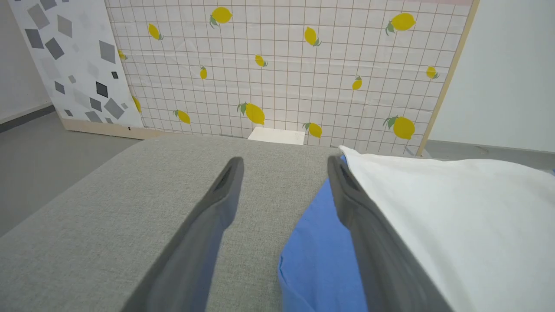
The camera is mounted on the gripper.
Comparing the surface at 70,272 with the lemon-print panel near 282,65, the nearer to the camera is the surface at 70,272.
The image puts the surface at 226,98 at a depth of 90 centimeters.
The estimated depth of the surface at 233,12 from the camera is 73 centimeters.
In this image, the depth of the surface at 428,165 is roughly 32 centimeters.
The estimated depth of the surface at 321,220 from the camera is 23 centimeters.
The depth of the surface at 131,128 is 109 centimeters.
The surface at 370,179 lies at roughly 28 centimeters from the camera.
